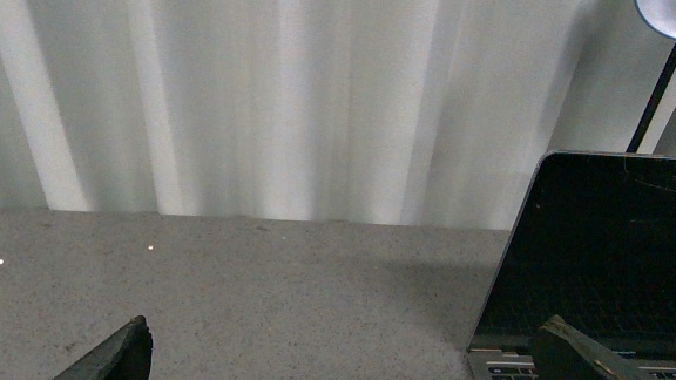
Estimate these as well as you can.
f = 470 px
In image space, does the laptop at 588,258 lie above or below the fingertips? above
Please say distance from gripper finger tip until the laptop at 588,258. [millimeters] 338
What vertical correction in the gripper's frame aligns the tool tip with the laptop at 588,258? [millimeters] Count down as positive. 127
